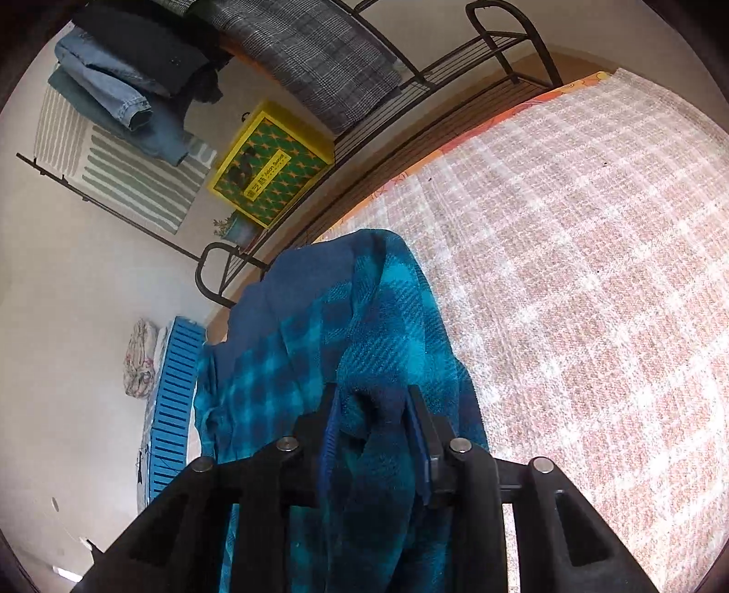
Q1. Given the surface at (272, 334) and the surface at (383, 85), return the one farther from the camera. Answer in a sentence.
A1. I think the surface at (383, 85).

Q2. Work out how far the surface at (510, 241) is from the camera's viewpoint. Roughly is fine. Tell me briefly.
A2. About 7 inches.

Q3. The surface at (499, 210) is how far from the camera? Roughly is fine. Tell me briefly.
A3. About 8 inches from the camera.

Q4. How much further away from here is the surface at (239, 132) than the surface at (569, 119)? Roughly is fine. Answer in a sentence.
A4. The surface at (239, 132) sits 20 inches further back.

